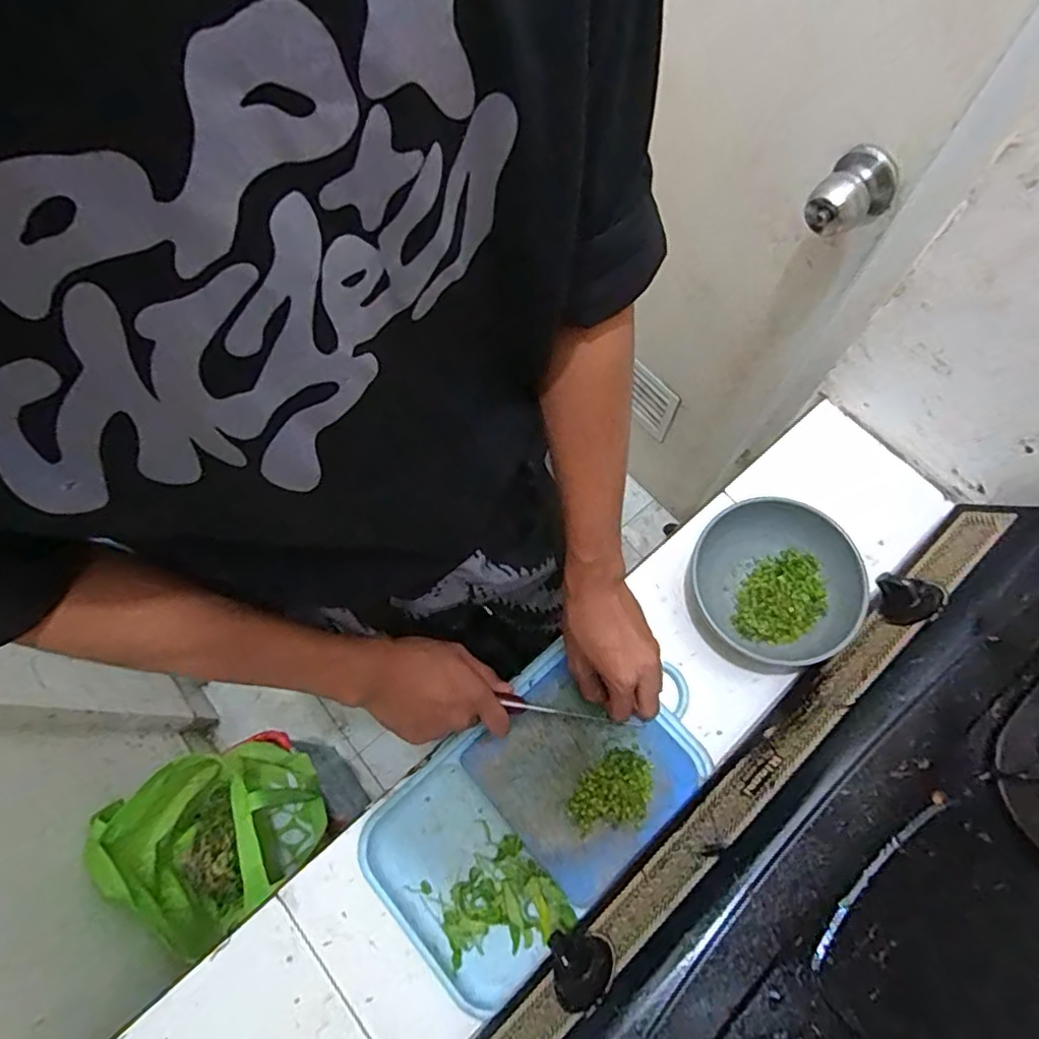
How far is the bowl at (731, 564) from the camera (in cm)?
62.4
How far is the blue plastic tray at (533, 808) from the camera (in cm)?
58.2
